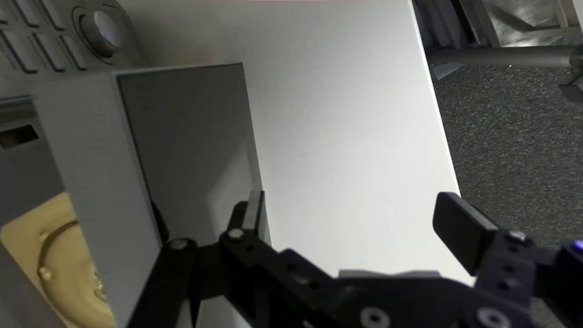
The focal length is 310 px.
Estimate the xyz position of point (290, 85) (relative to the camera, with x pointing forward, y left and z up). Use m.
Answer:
(0.340, -0.004, 0.085)

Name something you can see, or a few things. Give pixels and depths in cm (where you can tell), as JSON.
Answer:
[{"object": "door", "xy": [182, 123]}, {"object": "floor", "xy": [514, 137], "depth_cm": 131.6}]

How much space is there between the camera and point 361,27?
0.320 metres

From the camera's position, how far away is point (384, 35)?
0.321 metres

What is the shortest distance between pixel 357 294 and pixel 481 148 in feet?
4.926

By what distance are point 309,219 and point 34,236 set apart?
317mm

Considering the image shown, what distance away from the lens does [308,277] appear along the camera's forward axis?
0.286 feet

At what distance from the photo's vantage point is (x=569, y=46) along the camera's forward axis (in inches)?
21.72

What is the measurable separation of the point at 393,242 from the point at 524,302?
340 millimetres

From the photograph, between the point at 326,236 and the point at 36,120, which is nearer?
the point at 36,120

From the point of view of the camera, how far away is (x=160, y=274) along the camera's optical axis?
0.094 meters

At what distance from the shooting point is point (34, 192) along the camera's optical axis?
0.599 ft

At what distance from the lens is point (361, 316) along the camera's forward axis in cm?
7.0

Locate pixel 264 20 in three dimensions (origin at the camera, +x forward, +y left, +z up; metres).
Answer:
(0.319, 0.023, 0.146)

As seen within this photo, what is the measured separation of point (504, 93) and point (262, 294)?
1.495 m

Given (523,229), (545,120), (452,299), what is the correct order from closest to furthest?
(452,299)
(545,120)
(523,229)

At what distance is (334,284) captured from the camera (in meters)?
0.083

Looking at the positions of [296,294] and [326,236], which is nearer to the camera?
[296,294]
